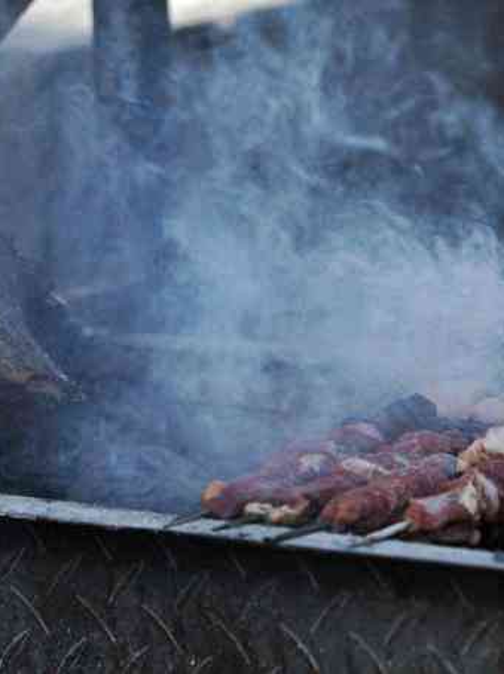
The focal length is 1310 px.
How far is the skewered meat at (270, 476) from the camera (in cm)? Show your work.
Opposite edges: (199, 508), (340, 452)
Real size ≈ 42.6 cm
Size in pixels = √((340 − 199)² + (508 − 452)²) = 152 px
Distance from the camera = focal length × real size ÷ size in pixels = 1310 × 42.6 ÷ 152 = 367.1 cm
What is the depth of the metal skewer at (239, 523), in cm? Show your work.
Opposite edges: (211, 530), (259, 520)
Real size ≈ 12.7 cm
Size in pixels = √((259 − 211)² + (530 − 520)²) = 49 px
Distance from the camera = focal length × real size ÷ size in pixels = 1310 × 12.7 ÷ 49 = 339.5 cm
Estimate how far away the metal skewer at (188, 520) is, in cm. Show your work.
Opposite edges: (161, 528), (208, 513)
Real size ≈ 12.8 cm
Size in pixels = √((208 − 161)² + (528 − 513)²) = 49 px
Distance from the camera = focal length × real size ÷ size in pixels = 1310 × 12.8 ÷ 49 = 342.2 cm
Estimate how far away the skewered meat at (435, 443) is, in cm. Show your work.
Opposite edges: (390, 447), (470, 438)
Real size ≈ 24.8 cm
Size in pixels = √((470 − 390)² + (447 − 438)²) = 81 px
Distance from the camera = focal length × real size ÷ size in pixels = 1310 × 24.8 ÷ 81 = 401.1 cm
